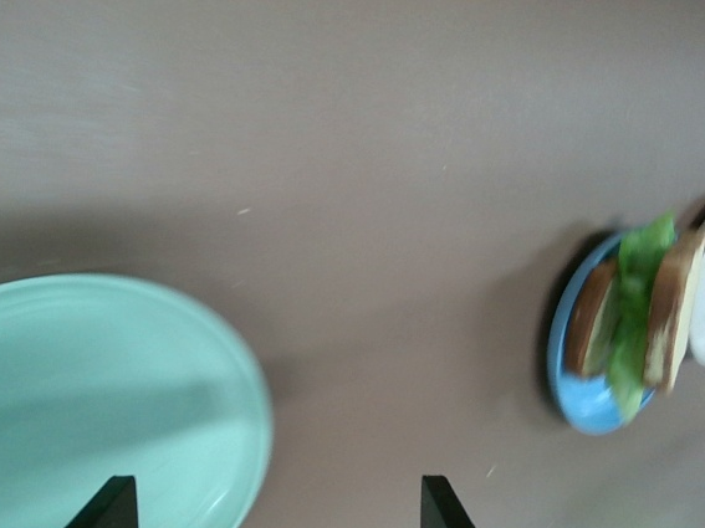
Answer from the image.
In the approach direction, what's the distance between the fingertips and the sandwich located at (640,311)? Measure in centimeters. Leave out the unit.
19.3
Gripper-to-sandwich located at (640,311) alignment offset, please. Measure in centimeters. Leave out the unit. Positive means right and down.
(25.3, -4.0)
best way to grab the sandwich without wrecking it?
Light squeeze across both bread slices
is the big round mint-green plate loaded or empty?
The part of it in view is empty.
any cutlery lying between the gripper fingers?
No, just bare surface
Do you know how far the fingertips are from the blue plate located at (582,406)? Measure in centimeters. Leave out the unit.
39.4
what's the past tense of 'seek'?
Sought
